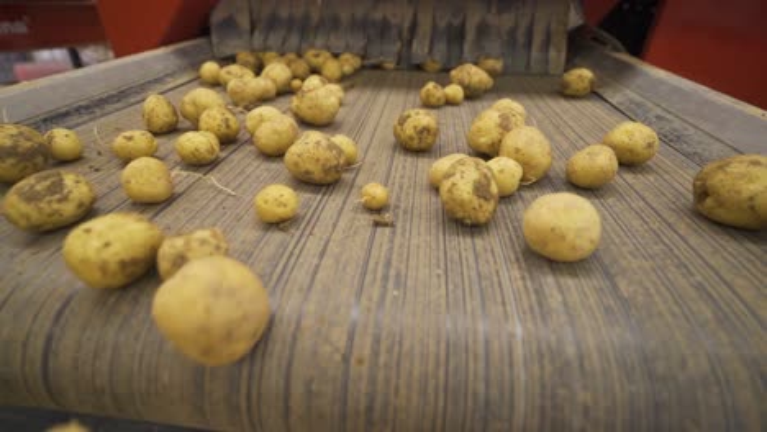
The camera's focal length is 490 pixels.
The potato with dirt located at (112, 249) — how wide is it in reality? 0.052 m
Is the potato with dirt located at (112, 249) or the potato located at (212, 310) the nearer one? the potato
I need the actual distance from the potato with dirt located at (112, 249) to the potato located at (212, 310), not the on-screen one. 0.110 m
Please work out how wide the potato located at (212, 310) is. 0.069 m
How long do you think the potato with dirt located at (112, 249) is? 0.073 m
